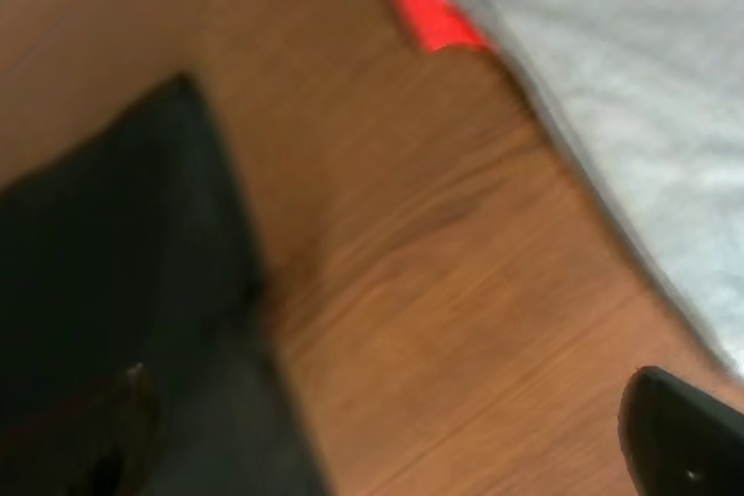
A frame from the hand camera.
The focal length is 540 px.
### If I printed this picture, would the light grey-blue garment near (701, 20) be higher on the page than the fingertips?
Yes.

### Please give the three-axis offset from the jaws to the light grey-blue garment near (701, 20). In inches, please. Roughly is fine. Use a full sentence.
In gripper coordinates, the offset from the fingertips to the light grey-blue garment near (701, 20) is 5 inches right, 2 inches up and 6 inches forward.

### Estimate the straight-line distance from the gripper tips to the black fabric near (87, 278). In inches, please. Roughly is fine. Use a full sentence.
Measured at the fingertips, my distance to the black fabric near (87, 278) is 11 inches.

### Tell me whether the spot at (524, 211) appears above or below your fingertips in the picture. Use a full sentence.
In the picture, the spot at (524, 211) is above the fingertips.

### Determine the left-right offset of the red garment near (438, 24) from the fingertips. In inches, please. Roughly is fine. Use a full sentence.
The side offset from the fingertips to the red garment near (438, 24) works out to 1 inch right.

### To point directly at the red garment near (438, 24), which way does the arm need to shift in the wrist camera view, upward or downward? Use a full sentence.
To be aimed dead at the red garment near (438, 24), I should move in my camera view up.

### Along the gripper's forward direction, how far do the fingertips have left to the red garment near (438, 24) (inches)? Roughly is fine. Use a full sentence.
The forward offset of the red garment near (438, 24) from the gripper's fingertips along the gripper's axis is 8 inches.

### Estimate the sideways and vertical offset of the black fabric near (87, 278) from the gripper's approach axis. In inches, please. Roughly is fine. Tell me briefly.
Go 7 inches left and 4 inches down.

